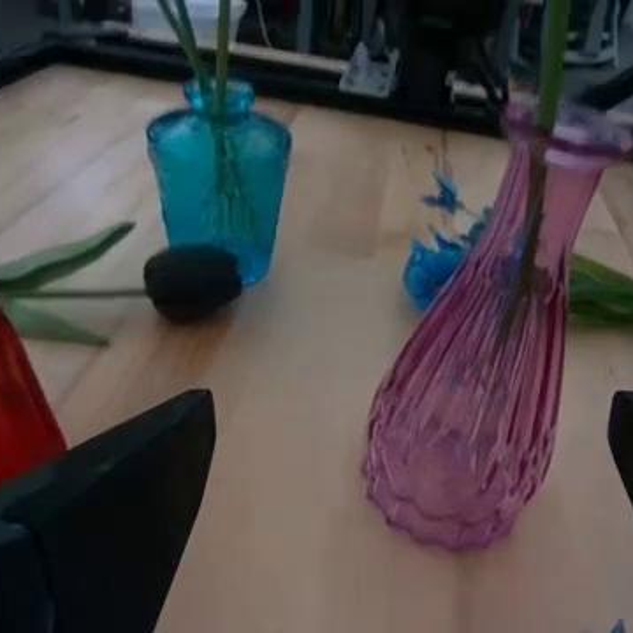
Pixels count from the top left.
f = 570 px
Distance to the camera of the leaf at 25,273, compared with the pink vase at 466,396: farther.
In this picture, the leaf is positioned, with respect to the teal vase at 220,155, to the left.
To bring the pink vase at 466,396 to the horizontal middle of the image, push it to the left.
